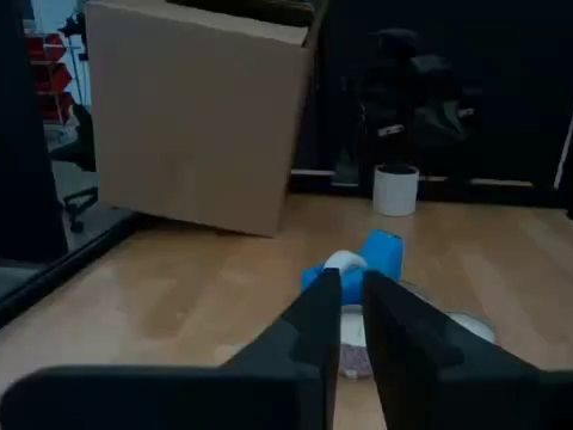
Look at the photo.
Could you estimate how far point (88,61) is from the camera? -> approx. 48.0 cm
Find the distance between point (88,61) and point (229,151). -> approx. 19.5 cm
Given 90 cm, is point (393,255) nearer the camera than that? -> yes
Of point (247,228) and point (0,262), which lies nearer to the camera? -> point (247,228)
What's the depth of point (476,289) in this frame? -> approx. 43.2 cm
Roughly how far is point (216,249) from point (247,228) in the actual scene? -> approx. 6.3 cm
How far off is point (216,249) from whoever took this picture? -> approx. 53.3 cm
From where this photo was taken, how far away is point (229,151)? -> approx. 52.1 cm
